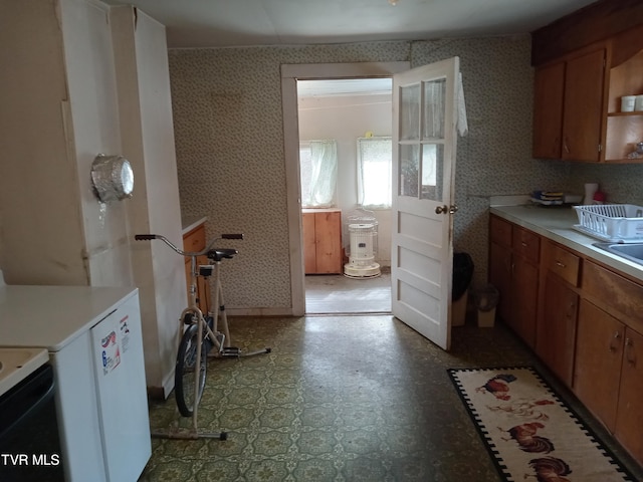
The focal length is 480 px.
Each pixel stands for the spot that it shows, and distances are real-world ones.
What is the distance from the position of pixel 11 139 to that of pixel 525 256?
2.94 m

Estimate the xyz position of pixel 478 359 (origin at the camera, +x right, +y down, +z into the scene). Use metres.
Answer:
(1.03, 0.78, 3.17)

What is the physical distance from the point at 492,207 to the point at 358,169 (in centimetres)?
263

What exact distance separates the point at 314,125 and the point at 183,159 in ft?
8.68

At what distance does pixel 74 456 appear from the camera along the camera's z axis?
154cm

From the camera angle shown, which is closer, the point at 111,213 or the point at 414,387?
the point at 111,213

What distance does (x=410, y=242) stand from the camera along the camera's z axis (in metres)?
3.62

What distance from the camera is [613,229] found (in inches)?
95.8

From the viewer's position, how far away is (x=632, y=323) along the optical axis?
202 centimetres

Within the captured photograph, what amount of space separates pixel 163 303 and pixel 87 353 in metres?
1.14

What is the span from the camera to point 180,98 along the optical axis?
3836 mm

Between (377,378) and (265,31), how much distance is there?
239 cm

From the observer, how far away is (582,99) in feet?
9.78

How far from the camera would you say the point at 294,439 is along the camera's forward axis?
2.37 meters

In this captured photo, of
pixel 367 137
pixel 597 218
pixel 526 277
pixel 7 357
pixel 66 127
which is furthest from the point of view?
pixel 367 137

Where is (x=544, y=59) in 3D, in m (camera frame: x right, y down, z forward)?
(1.59, -1.29, 3.45)

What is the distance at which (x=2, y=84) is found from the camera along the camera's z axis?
6.65ft

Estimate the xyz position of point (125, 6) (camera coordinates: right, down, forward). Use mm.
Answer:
(-990, -1182, 2436)

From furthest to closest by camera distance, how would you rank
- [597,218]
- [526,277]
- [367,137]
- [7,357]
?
[367,137], [526,277], [597,218], [7,357]

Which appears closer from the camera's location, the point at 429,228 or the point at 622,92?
the point at 622,92

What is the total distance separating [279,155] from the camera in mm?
3898

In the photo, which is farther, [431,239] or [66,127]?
[431,239]

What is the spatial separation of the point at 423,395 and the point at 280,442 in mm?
880
